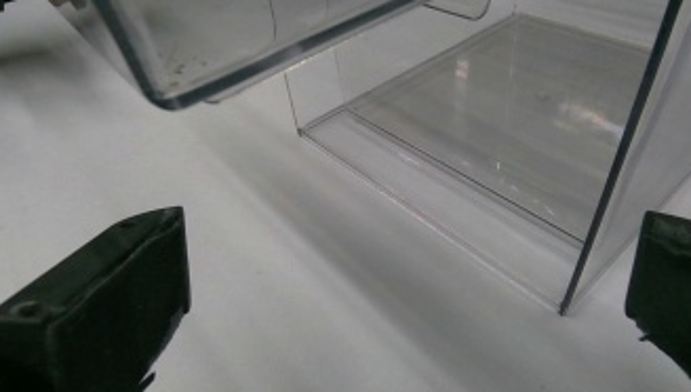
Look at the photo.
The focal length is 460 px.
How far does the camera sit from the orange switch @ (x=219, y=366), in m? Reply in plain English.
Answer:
I'd need a view that shows the orange switch, and this one doesn't.
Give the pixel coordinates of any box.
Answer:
(x=502, y=93)
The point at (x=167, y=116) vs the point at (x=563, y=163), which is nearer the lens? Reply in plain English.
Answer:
The point at (x=563, y=163) sits closer.
